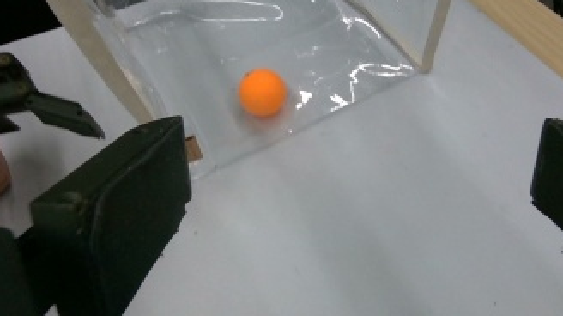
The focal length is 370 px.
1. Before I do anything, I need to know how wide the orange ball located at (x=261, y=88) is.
38 millimetres
